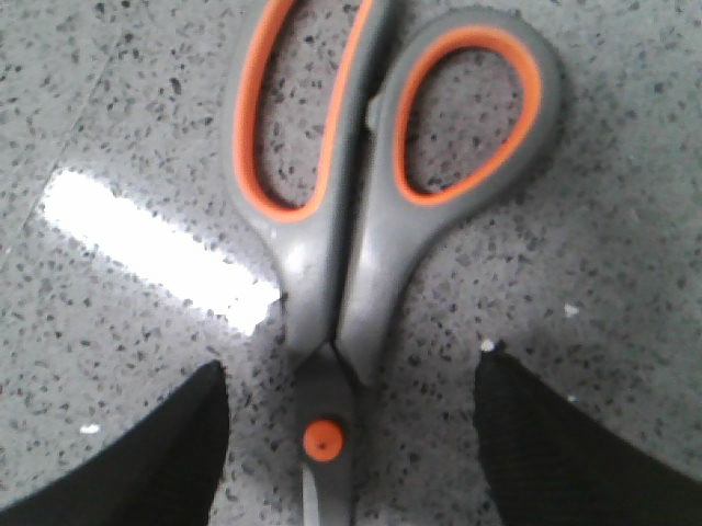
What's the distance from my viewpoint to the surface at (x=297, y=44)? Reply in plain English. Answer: The surface at (x=297, y=44) appears at a camera distance of 14.0 cm.
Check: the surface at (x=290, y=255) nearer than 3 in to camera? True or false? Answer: false
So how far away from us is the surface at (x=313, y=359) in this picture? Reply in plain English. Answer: The camera sees the surface at (x=313, y=359) at a depth of 13.5 cm.
